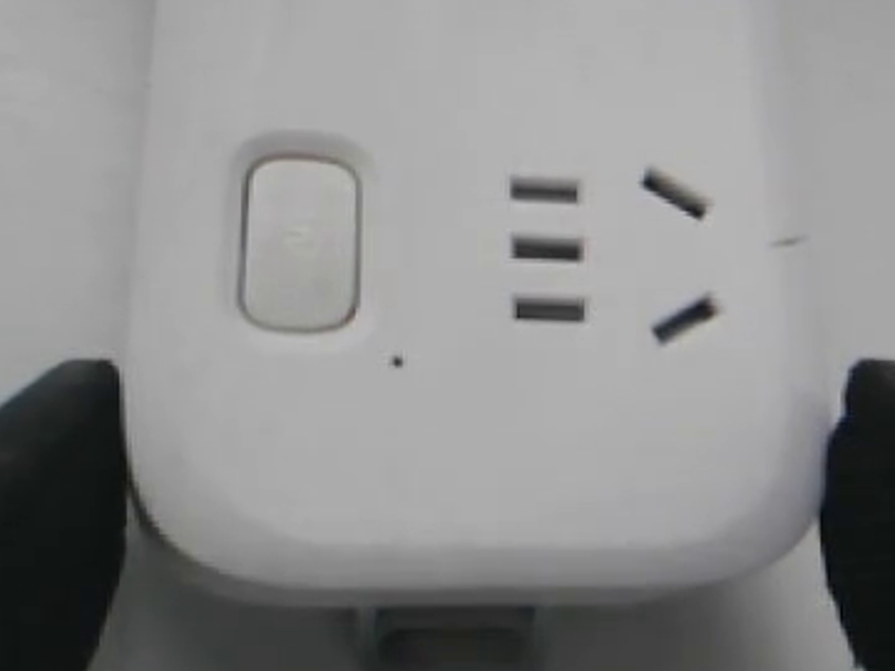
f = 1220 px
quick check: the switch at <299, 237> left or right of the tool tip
left
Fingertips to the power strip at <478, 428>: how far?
approximately 1.9 centimetres
